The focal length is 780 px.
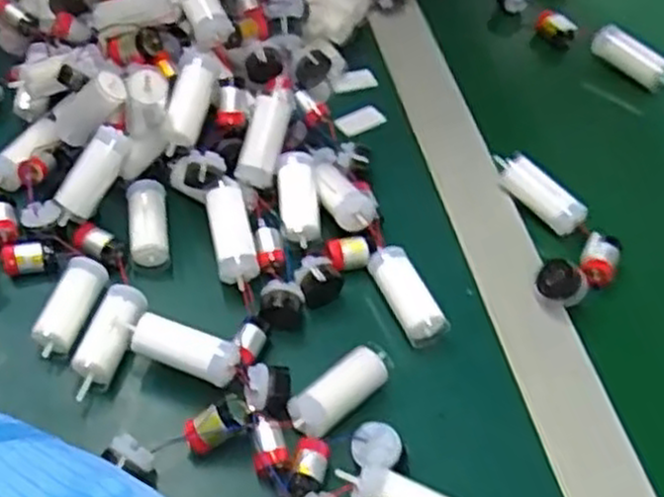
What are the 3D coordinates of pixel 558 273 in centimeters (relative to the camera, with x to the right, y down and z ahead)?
(11.5, 1.3, 41.2)

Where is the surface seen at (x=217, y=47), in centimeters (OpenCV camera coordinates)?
(-6.6, -11.5, 44.8)

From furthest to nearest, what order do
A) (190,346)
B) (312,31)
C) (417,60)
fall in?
1. (417,60)
2. (312,31)
3. (190,346)

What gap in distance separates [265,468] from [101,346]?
0.097 meters

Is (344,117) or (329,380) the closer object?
(329,380)

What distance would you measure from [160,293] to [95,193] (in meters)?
0.065

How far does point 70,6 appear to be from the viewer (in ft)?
1.539

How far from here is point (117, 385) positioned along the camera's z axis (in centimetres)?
36.3

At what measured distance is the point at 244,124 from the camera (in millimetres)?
431

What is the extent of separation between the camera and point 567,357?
40.6cm

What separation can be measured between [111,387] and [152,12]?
8.14 inches

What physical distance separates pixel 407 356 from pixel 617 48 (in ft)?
0.965

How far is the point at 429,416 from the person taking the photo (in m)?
0.382

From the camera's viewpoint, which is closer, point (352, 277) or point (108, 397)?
point (108, 397)

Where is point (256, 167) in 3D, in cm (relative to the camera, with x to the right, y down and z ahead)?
(-4.2, -4.5, 43.0)

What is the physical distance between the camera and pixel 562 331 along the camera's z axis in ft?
1.360

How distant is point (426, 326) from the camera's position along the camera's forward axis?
15.35 inches

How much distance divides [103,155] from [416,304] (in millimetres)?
178

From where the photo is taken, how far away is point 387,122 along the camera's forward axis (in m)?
0.503

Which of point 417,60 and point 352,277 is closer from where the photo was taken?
point 352,277

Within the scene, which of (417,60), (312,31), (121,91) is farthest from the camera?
(417,60)

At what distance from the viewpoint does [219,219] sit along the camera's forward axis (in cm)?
40.4
